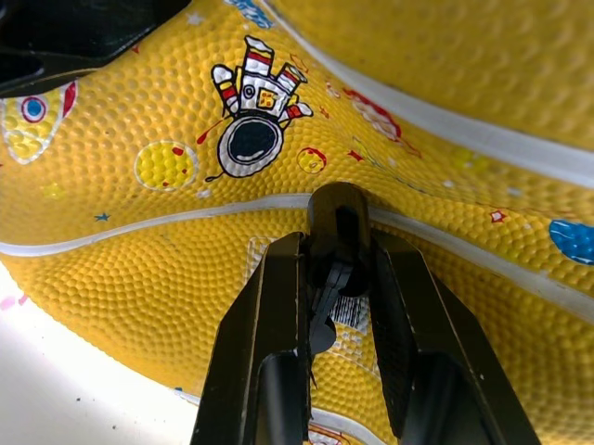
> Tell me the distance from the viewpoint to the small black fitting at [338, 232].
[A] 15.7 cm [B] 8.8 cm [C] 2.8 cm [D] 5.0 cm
B
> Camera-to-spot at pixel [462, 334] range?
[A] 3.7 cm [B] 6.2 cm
B
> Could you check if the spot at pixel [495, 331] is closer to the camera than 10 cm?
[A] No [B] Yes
B
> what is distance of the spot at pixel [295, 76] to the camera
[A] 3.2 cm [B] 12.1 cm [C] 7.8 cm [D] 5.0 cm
C
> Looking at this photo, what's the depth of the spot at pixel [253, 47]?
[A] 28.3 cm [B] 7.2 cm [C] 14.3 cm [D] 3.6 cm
B
